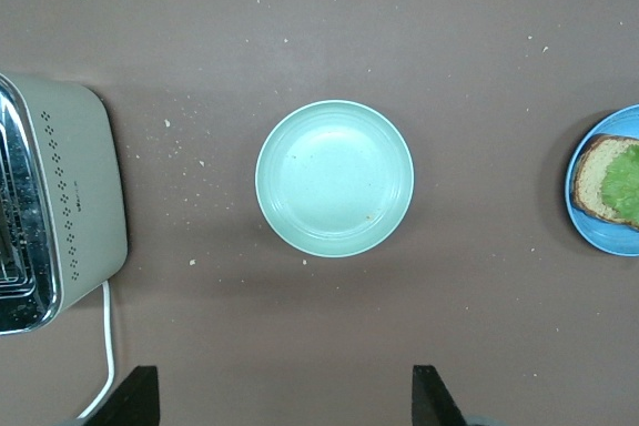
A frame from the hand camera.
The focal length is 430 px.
From the camera's own point of view, is the toaster toward its left or right?
left
From the middle of the image, which direction, right or left, should a sideways sweep go so that it reaches the border having never met the toaster?
right
